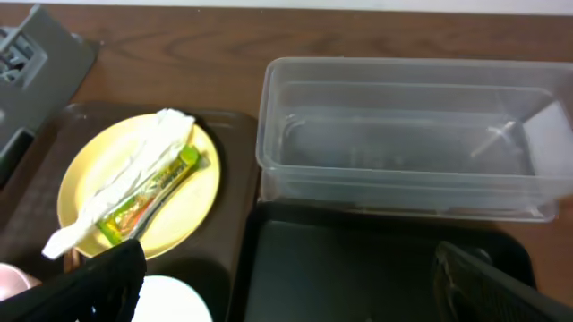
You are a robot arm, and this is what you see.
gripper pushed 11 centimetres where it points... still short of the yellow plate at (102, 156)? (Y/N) Y.
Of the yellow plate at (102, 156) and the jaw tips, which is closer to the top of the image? The yellow plate at (102, 156).
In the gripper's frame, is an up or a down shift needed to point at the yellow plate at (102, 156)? Down.
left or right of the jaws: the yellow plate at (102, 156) Left.
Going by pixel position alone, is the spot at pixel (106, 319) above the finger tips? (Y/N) N.
